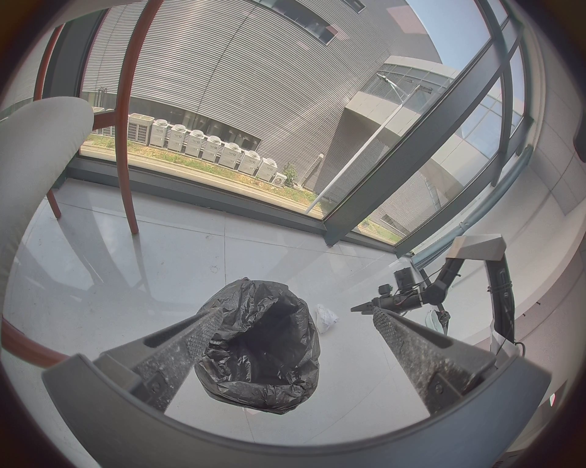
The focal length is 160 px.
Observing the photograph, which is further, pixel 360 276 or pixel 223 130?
pixel 360 276

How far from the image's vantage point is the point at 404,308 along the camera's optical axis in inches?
13.78

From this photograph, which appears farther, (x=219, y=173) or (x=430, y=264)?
(x=430, y=264)

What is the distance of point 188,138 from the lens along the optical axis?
460mm

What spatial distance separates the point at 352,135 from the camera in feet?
2.048

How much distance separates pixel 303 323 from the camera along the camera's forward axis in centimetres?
30.5

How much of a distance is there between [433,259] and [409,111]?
2440mm

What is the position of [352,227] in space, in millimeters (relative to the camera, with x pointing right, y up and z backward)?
(359, 42, -920)

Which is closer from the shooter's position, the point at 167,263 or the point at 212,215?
the point at 167,263

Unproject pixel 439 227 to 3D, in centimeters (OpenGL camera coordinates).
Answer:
(175.6, 8.4, -148.0)

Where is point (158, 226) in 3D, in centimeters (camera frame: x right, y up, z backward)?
(-47.1, 2.7, -44.9)

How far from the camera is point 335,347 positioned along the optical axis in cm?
56.3

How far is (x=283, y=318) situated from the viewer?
32.3 cm

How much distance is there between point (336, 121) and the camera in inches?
22.10

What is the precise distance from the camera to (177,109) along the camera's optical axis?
36.8cm

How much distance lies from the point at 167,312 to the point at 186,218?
35.5 cm

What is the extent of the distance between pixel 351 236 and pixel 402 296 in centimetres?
87.7

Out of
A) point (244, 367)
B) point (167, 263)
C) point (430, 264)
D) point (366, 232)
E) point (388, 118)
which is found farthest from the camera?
point (430, 264)

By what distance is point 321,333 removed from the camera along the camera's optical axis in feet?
1.891

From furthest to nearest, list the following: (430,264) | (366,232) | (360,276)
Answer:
(430,264) → (366,232) → (360,276)

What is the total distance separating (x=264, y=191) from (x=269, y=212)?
0.107 metres

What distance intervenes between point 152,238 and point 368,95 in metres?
0.971

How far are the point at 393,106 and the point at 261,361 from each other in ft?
3.435
